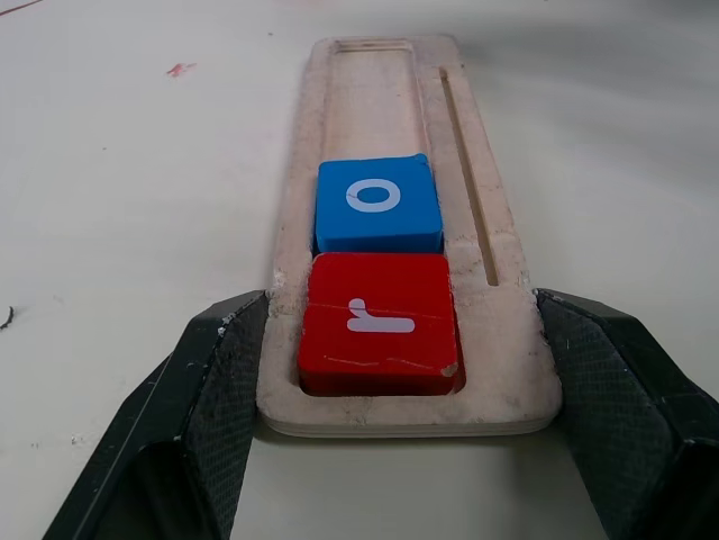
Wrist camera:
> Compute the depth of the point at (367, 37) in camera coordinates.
about 17.6 cm
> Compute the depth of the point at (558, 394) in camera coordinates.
about 8.2 cm
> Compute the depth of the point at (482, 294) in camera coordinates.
about 9.8 cm
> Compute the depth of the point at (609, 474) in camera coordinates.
about 7.1 cm
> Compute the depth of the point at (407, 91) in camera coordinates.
about 15.2 cm
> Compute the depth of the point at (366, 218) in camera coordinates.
about 10.8 cm
